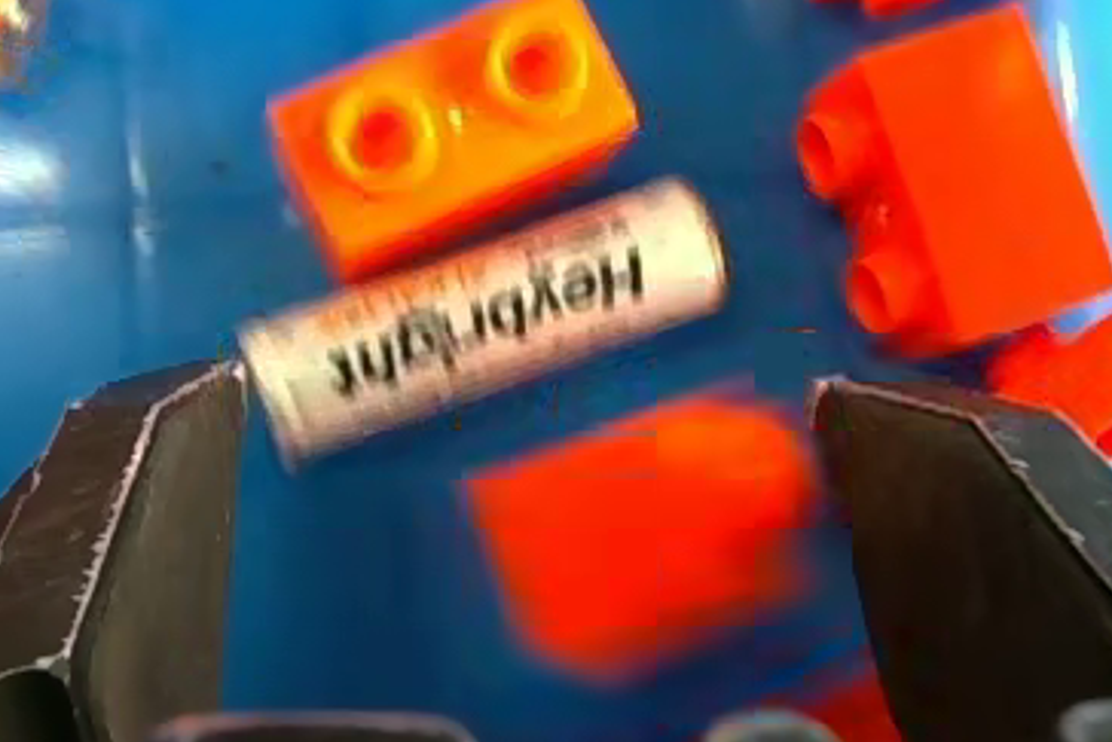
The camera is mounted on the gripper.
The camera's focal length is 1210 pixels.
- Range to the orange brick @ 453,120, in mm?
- 110 millimeters
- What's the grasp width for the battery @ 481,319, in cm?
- 1.4 centimeters
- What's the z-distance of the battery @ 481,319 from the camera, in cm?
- 11.3 centimeters
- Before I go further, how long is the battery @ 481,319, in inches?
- 1.8 inches
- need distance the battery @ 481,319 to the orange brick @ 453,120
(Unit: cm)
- 1.8 centimeters
